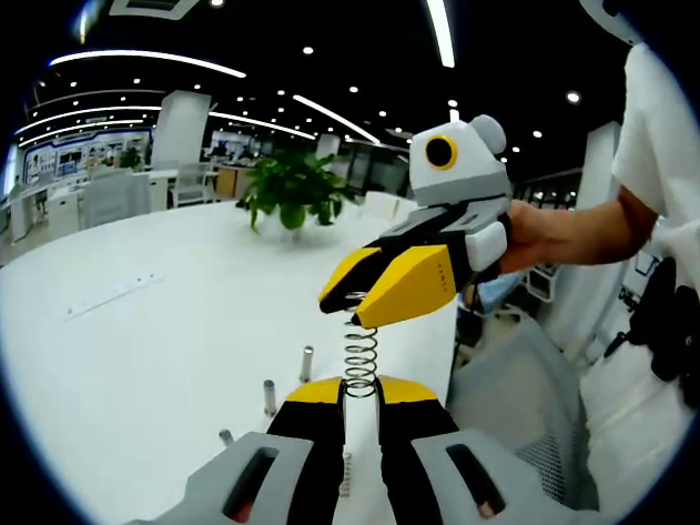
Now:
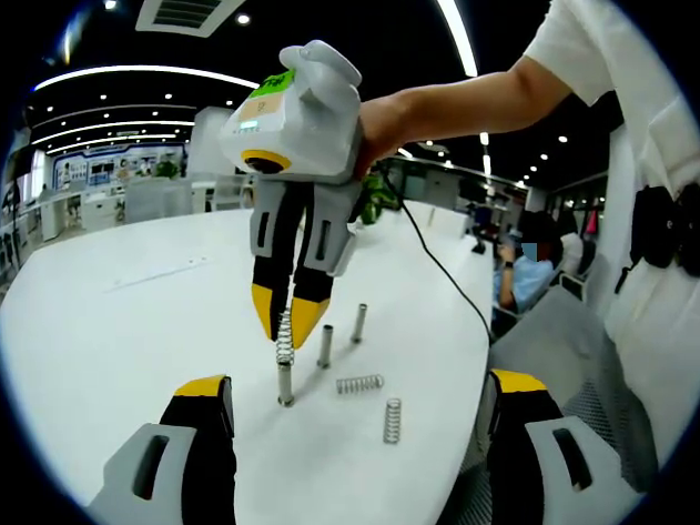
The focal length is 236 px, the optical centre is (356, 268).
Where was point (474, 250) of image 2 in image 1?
hidden
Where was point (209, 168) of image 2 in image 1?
[173, 155]
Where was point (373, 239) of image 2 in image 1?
[330, 240]
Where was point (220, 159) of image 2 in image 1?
[186, 145]
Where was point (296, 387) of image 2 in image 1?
hidden
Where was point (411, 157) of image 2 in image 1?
[378, 142]
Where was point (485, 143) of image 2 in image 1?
hidden
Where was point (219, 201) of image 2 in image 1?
[181, 190]
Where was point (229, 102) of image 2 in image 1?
[197, 86]
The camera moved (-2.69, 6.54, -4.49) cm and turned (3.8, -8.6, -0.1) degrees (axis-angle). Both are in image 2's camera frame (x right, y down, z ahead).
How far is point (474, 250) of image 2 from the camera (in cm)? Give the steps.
Same point in image 1: hidden, so can't triangulate
Depth ≈ 112.6 cm
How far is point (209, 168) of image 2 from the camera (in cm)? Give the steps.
Same point in image 1: (173, 155)
Lens distortion: too large to triangulate
Depth ≈ 437.6 cm
